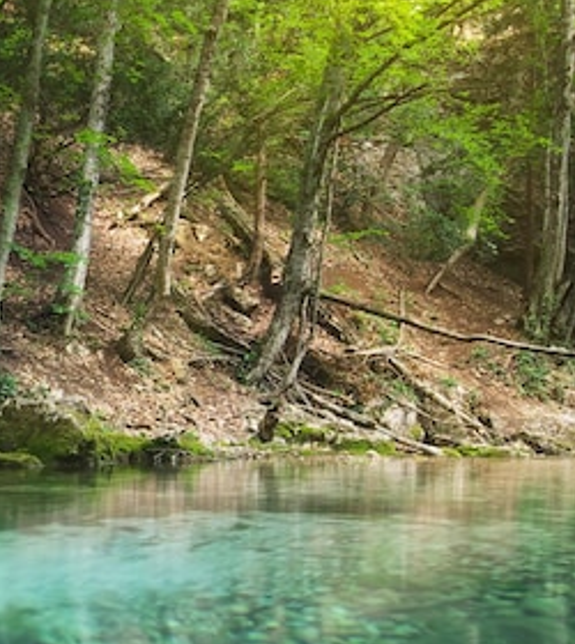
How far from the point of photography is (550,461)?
501 inches

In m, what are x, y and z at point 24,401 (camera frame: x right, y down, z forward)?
(-2.75, 0.88, 9.22)

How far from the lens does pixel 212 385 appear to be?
12.5 metres

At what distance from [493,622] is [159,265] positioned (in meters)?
9.38

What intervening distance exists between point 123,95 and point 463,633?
42.6 ft

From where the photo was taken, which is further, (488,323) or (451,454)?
(488,323)

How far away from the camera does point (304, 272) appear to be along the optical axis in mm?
12725

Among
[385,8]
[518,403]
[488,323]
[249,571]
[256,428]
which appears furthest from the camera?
[488,323]

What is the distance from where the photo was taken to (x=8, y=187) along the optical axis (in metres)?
10.9

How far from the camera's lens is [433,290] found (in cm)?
1963

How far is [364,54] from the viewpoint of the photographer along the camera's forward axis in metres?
11.1

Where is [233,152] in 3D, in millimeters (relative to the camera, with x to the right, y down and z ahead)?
(-852, -2757, 14974)

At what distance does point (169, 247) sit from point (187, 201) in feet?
16.6

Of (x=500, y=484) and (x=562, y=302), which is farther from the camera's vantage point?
(x=562, y=302)

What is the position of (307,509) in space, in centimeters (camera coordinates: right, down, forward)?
(14, 137, 601)

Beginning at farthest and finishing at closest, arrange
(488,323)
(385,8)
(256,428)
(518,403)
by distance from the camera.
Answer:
(488,323)
(518,403)
(256,428)
(385,8)

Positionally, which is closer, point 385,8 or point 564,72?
point 385,8

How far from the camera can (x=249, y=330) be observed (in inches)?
569

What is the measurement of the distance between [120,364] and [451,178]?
1084 centimetres

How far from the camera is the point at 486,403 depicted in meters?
15.1

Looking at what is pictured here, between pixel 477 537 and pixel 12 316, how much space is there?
8900mm

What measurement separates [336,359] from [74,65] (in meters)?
5.87

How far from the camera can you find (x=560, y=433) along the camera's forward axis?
1470 centimetres
